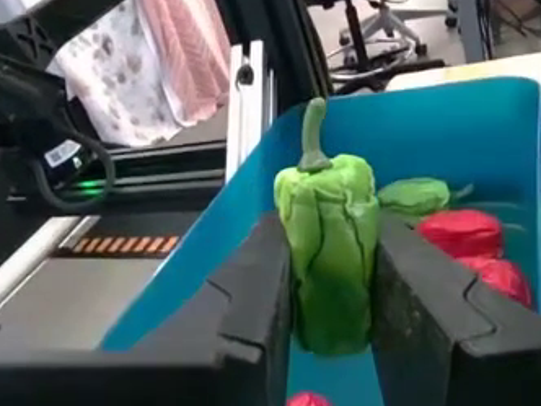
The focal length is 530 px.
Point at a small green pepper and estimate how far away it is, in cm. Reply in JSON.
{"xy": [328, 206], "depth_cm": 8.9}
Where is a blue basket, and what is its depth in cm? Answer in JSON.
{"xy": [453, 132], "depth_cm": 25.7}
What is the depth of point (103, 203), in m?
0.393
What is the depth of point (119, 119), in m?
2.400
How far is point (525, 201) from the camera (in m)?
0.252
